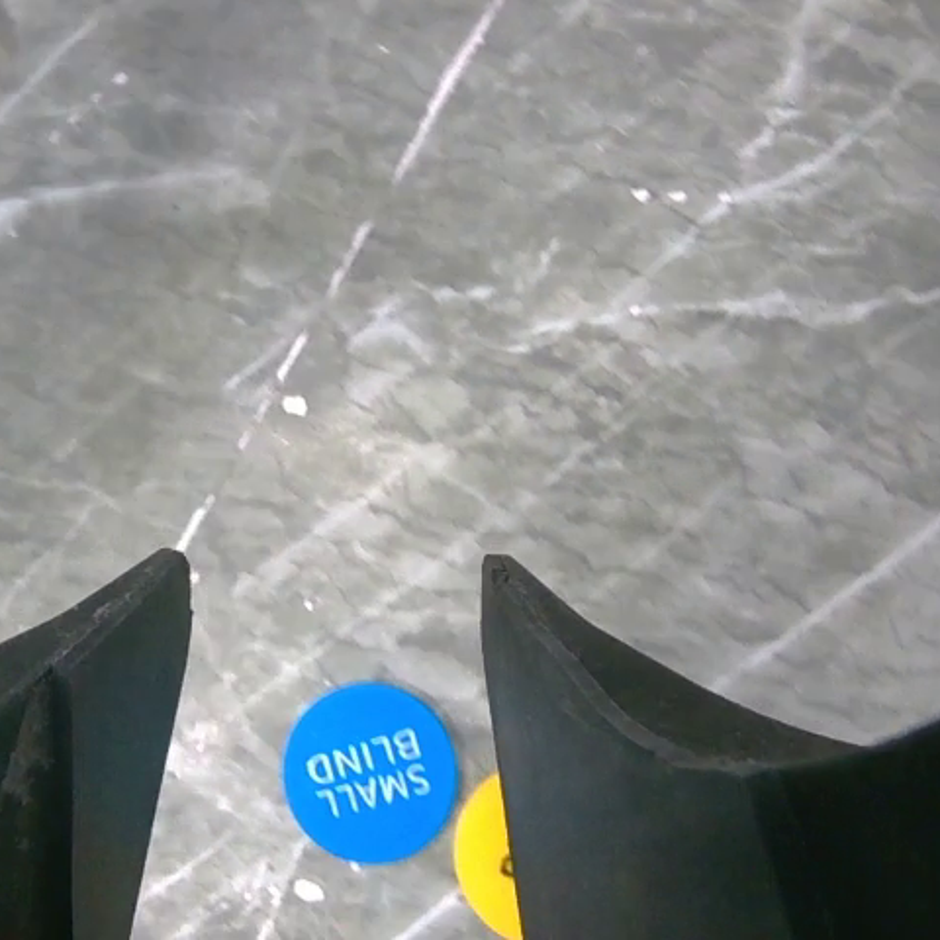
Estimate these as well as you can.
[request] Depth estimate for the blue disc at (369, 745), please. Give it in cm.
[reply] 24.1 cm
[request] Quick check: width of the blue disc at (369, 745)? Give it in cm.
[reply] 4.9 cm
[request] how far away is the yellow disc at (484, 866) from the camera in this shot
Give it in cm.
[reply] 23.4 cm
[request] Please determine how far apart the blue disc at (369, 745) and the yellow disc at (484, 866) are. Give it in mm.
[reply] 45 mm
